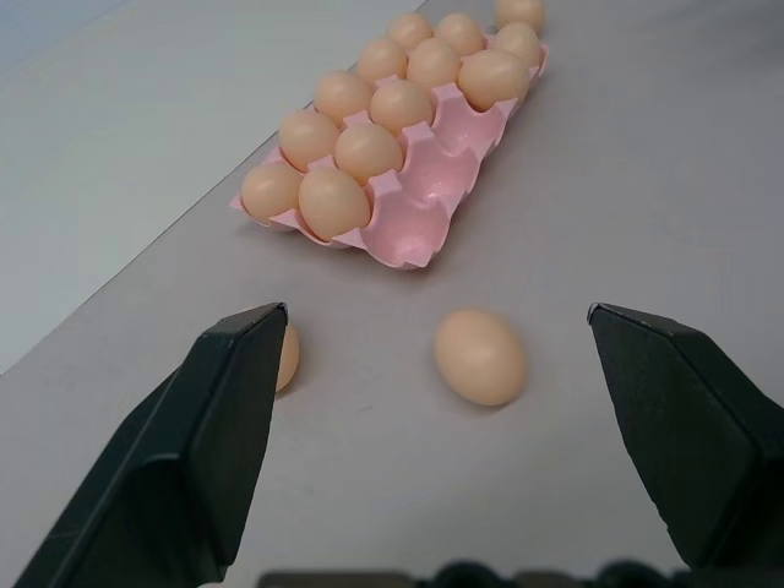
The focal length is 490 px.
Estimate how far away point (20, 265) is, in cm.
34.9
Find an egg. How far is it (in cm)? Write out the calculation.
Location: (480, 354)
Opposite edges: (435, 342), (525, 372)
Size in pixels = √((525 - 435)² + (372 - 342)²) = 95 px
Actual size ≈ 4.3 cm
Depth = focal length · actual size / size in pixels = 490 · 4.3 / 95 = 22.2 cm
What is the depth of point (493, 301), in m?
0.264
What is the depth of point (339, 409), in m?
0.241
